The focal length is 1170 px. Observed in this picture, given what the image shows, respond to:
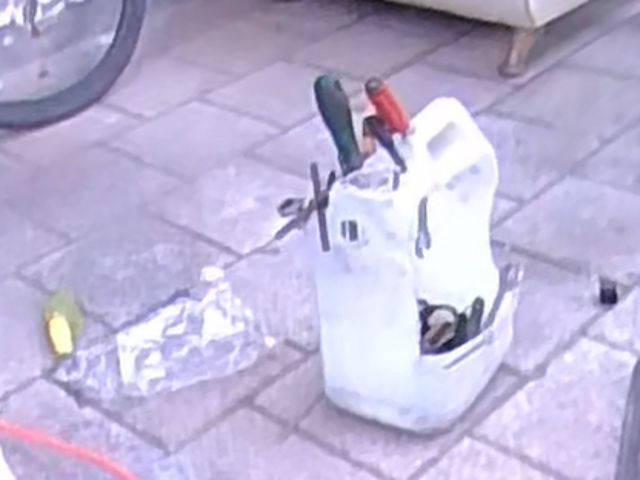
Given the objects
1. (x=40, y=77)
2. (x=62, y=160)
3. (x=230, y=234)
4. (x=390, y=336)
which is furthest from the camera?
(x=40, y=77)

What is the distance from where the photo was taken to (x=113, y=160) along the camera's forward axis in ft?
6.936

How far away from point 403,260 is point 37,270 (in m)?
0.716

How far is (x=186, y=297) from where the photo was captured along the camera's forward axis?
1.626 metres

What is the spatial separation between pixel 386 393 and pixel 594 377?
26.4 centimetres

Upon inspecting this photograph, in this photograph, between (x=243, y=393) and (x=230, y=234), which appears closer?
(x=243, y=393)

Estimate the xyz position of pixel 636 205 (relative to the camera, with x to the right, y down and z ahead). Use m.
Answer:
(0.465, -0.051, 1.758)

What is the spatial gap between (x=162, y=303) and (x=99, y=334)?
11.1 centimetres

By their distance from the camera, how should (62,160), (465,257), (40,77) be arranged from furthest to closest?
(40,77)
(62,160)
(465,257)

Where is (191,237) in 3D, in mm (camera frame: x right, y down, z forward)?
(-199, -4, 1807)

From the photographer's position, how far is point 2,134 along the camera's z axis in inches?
82.97

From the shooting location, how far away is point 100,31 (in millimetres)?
2404

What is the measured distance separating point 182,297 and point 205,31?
1004 mm

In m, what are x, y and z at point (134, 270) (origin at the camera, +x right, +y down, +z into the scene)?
(-0.273, 0.044, 1.711)

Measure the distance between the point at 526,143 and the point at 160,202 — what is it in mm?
604

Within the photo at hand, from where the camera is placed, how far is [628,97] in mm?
2043

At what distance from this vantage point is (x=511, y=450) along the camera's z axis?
1320 mm

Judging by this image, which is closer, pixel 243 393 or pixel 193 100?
pixel 243 393

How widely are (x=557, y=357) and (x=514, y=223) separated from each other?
1.048 ft

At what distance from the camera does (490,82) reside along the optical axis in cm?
227.6

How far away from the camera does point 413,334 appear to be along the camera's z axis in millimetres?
1323

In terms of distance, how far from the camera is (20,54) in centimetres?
233.5

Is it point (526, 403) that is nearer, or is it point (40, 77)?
point (526, 403)
